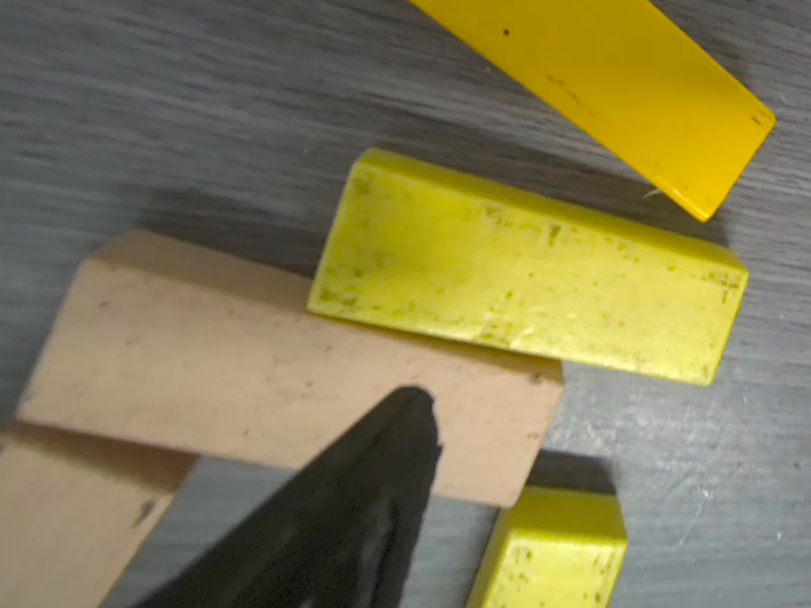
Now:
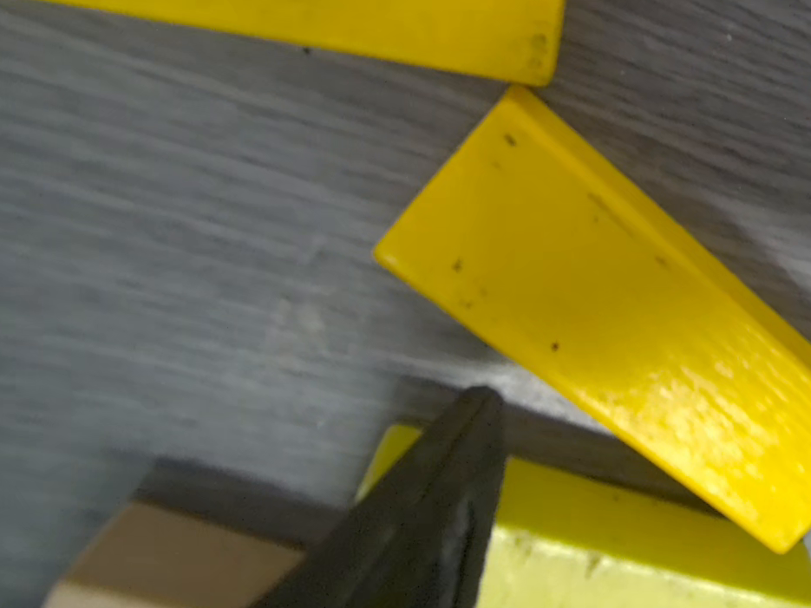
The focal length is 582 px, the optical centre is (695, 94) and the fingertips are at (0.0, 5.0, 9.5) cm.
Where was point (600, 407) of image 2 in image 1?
[547, 85]
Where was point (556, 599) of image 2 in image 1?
[526, 263]
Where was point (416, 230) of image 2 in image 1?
out of view
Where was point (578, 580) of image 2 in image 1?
[542, 245]
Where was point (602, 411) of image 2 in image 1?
[548, 88]
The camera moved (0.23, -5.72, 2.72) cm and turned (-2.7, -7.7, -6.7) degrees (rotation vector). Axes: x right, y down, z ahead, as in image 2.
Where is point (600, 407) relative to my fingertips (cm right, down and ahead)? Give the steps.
In image 1: (547, 85)
Lens distortion: small
Corrected for the turn = (547, 85) rotated by (2.7, 7.7, 6.7) degrees = (631, 46)
Disparity in y = 46 - 407 = -361 px
Pixels from centre = 46 - 94 = -48 px
Depth = (focal length · move down - pixels from centre · move ahead) / disparity = (582 · (-5.72) - (-48) · 2.72) / (-361) = (-3329.04 - (-130.56)) / (-361) = -3198.48 / (-361) = 8.9 cm
Right of the camera ≈ -1.5 cm
Down from the camera ≈ 4.5 cm
Offset = (right, down, depth) - fingertips = (-1.5, 4.5, 8.9) - (0.0, 5.0, 9.5) = (-1.5, -0.5, -0.6) cm
Would the fingertips close on that exact spot? yes
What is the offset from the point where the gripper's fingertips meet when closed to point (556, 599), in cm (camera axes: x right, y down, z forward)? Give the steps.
In image 1: (526, 263)
Lens distortion: small
Corrected for the turn = (526, 263) rotated by (2.7, 7.7, 6.7) degrees = (593, 214)
Disparity in y = 214 - 599 = -385 px
Pixels from centre = 214 - 94 = 120 px
Depth = (focal length · move down - pixels from centre · move ahead) / disparity = (582 · (-5.72) - 120 · 2.72) / (-385) = (-3329.04 - 326.4) / (-385) = -3655.44 / (-385) = 9.5 cm
Right of the camera ≈ -2.3 cm
Down from the camera ≈ 7.8 cm
Offset = (right, down, depth) - fingertips = (-2.3, 7.8, 9.5) - (0.0, 5.0, 9.5) = (-2.3, 2.8, 0.0) cm
Would the fingertips close on that exact spot? no
